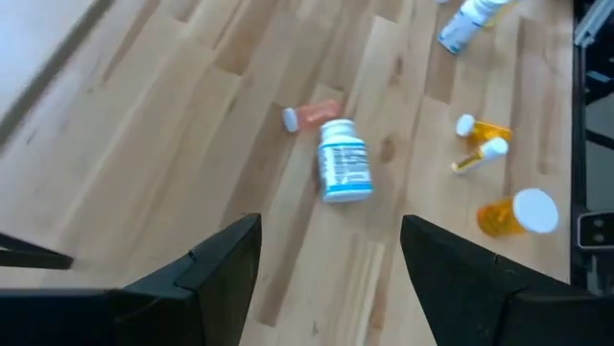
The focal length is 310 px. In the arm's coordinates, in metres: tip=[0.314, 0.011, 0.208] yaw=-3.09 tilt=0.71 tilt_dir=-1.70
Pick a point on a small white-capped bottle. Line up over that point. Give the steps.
Small white-capped bottle: pixel (493, 149)
Spot straight below the gripper: (285, 268)
Gap right in the image: about 0.206 m
Gap up in the image: about 0.115 m
Image right, in the arm's axes = (cos(yaw), sin(yaw)) = (cos(-3.09), sin(-3.09)) = (-0.999, -0.052)
Image up, in the arm's axes = (-sin(yaw), cos(yaw)) = (0.052, -0.999)
Move = gap right * image right + gap up * image up = 0.206 * (-0.999, -0.052) + 0.115 * (0.052, -0.999) = (-0.200, -0.126) m
Goal = tip + move = (0.314, 0.011) + (-0.200, -0.126) = (0.114, -0.115) m
Length of the move = sqrt((-0.200)^2 + (-0.126)^2) = 0.236 m
Lined up already (within 0.02 m)? 0.236 >= 0.02, so no
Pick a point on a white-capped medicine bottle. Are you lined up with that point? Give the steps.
White-capped medicine bottle: pixel (342, 149)
Spot straight below the gripper: (285, 268)
Gap right in the image: about 0.052 m
Gap up in the image: about 0.116 m
Image right, in the arm's axes = (cos(yaw), sin(yaw)) = (cos(-3.09), sin(-3.09)) = (-0.999, -0.052)
Image up, in the arm's axes = (-sin(yaw), cos(yaw)) = (0.052, -0.999)
Move = gap right * image right + gap up * image up = 0.052 * (-0.999, -0.052) + 0.116 * (0.052, -0.999) = (-0.046, -0.119) m
Goal = tip + move = (0.314, 0.011) + (-0.046, -0.119) = (0.268, -0.108) m
Length of the move = sqrt((-0.046)^2 + (-0.119)^2) = 0.128 m
Lined up (within 0.02 m)? 0.128 >= 0.02, so no
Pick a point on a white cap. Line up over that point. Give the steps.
White cap: pixel (535, 212)
Spot straight below the gripper: (285, 268)
Gap right in the image: about 0.243 m
Gap up in the image: about 0.051 m
Image right, in the arm's axes = (cos(yaw), sin(yaw)) = (cos(-3.09), sin(-3.09)) = (-0.999, -0.052)
Image up, in the arm's axes = (-sin(yaw), cos(yaw)) = (0.052, -0.999)
Move = gap right * image right + gap up * image up = 0.243 * (-0.999, -0.052) + 0.051 * (0.052, -0.999) = (-0.240, -0.064) m
Goal = tip + move = (0.314, 0.011) + (-0.240, -0.064) = (0.074, -0.053) m
Length of the move = sqrt((-0.240)^2 + (-0.064)^2) = 0.248 m
Lined up already (within 0.02 m)? 0.248 >= 0.02, so no
